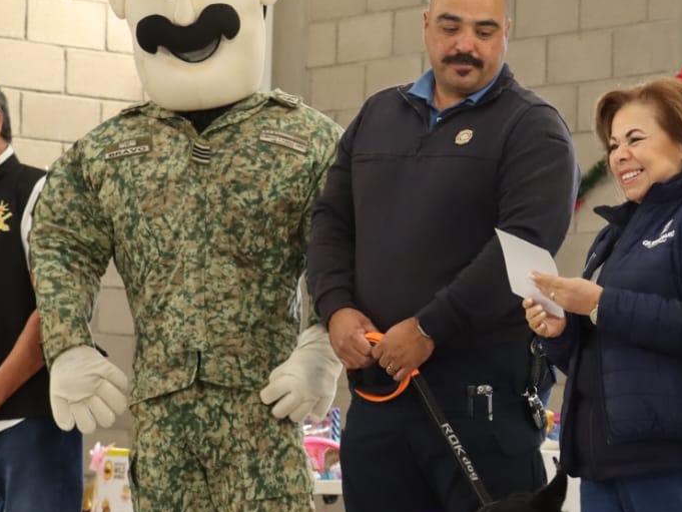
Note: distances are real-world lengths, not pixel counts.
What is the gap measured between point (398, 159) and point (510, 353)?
44cm

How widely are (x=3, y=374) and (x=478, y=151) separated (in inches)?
48.2

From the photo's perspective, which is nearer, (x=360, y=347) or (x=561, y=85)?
(x=360, y=347)

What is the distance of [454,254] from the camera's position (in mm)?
3645

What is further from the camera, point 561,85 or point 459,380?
point 561,85

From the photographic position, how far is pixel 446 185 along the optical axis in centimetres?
366

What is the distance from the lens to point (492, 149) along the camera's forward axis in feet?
12.0

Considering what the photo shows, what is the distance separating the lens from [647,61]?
7713 mm

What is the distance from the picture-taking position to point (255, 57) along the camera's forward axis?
4.12 m

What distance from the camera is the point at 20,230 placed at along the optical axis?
14.3 feet

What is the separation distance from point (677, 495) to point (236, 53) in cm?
143

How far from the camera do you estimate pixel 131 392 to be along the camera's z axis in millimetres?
3957

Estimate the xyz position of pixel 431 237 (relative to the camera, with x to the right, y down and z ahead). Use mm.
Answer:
(173, -35, 3652)

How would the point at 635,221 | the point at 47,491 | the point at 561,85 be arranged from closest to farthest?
1. the point at 635,221
2. the point at 47,491
3. the point at 561,85

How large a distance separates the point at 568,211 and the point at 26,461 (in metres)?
1.38

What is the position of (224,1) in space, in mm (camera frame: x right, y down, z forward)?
(-248, -544, 4104)

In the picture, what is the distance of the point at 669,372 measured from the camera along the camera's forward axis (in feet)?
10.7

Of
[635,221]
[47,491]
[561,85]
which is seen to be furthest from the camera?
[561,85]

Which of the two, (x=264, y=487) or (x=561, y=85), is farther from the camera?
(x=561, y=85)

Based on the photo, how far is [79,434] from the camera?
14.3ft

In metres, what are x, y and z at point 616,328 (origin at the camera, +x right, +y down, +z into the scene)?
(0.48, 0.12, 3.27)

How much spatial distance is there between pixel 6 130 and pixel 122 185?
689 mm

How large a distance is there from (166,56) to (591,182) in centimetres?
391
